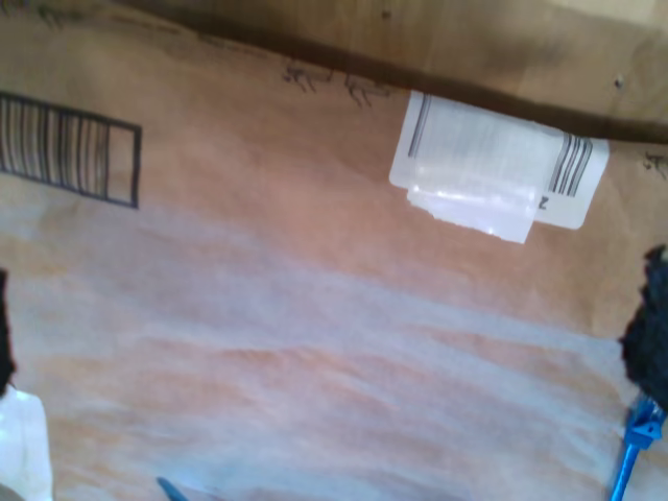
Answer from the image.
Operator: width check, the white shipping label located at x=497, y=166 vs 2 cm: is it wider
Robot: Yes
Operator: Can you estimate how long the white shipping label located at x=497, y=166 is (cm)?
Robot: 7.7 cm
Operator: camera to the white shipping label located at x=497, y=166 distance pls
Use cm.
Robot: 24.2 cm
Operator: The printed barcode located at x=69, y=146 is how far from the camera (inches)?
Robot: 10.8 in
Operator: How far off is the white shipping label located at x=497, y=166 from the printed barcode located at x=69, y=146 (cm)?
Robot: 17.9 cm
